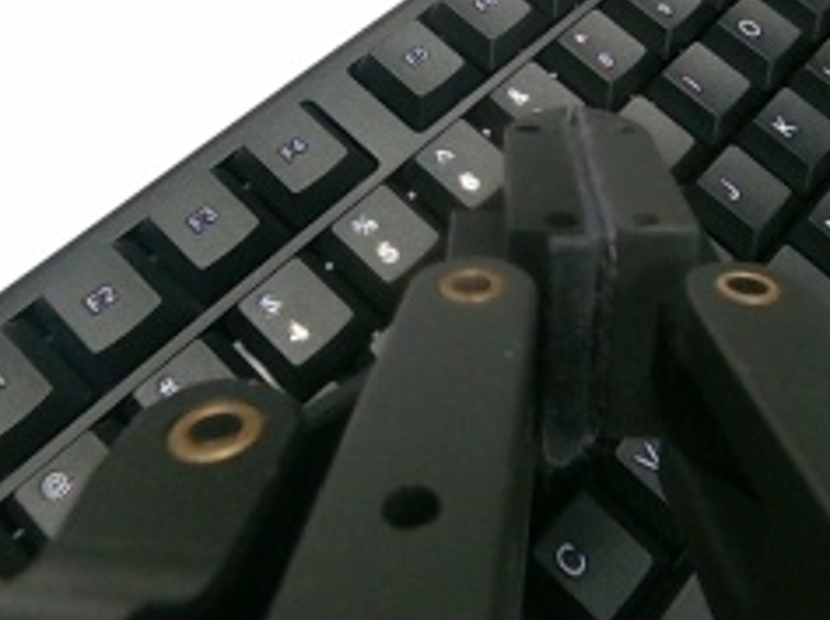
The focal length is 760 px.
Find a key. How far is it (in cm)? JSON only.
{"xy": [418, 78], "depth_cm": 13.7}
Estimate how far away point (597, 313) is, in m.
0.08
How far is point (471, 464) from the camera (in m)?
0.06
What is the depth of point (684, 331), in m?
0.07
